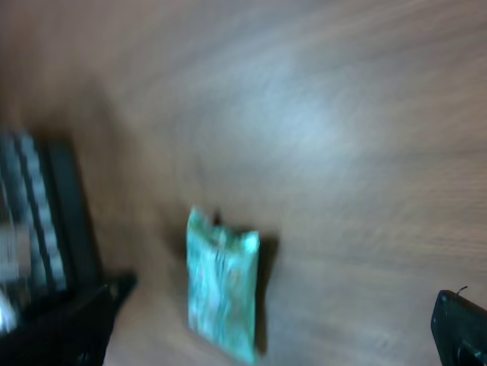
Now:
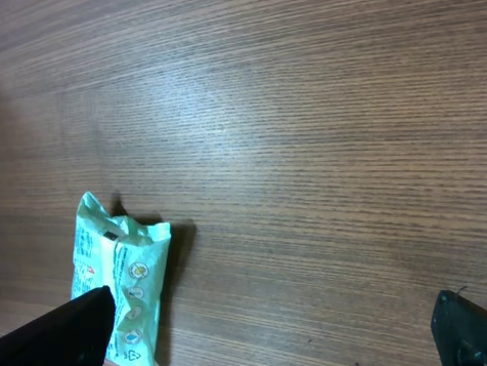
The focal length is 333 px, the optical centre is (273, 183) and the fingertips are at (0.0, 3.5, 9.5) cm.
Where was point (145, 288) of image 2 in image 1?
[242, 289]
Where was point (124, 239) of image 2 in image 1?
[223, 247]
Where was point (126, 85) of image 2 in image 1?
[221, 115]
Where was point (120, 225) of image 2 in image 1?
[219, 234]
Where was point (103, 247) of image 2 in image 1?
[208, 254]
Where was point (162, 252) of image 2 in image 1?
[253, 258]
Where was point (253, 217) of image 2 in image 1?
[327, 228]
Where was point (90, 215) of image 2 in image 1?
[197, 227]
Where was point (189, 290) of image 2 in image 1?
[278, 291]
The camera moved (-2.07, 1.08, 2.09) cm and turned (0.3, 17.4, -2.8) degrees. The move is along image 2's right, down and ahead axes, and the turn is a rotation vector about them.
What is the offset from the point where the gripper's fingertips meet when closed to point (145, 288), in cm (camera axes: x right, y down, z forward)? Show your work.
In image 1: (242, 289)
Lens distortion: small
Corrected for the turn = (242, 289) rotated by (-0.3, -17.4, 2.8) degrees = (128, 295)
Shift in x = 128 - 145 = -17 px
Pixels from centre = 128 - 273 = -145 px
Depth = (focal length · move right - pixels from centre · move ahead) / shift = (333 · (-2.07) - (-145) · 2.09) / (-17) = (-689.31 - (-303.05)) / (-17) = -386.26 / (-17) = 22.7 cm
Right of the camera = (x - centre x) · depth / focal length = (145 - 273) · 22.7 / 333 = -8.7 cm
Down from the camera = (y - centre y) · depth / focal length = (288 - 183) · 22.7 / 333 = 7.2 cm
From the fingertips = (right, down, depth) - fingertips = (-8.7, 7.2, 22.7) - (0.0, 3.5, 9.5) = (-8.7, 3.7, 13.2) cm
If I closed now, would that point be between the fingertips? no
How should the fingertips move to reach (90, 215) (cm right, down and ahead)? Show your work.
In image 1: (197, 227)
Lens distortion: small, but there's too little parallax to triangulate reliably
Estimated depth ≈ 22.9 cm
Right of the camera = (x - centre x) · depth / focal length = (90 - 273) · 22.9 / 333 = -12.6 cm
Down from the camera = (y - centre y) · depth / focal length = (215 - 183) · 22.9 / 333 = 2.2 cm
From the fingertips = (right, down, depth) - fingertips = (-12.6, 2.2, 22.9) - (0.0, 3.5, 9.5) = (-12.6, -1.3, 13.4) cm
If I closed now, would that point be between the fingertips? no
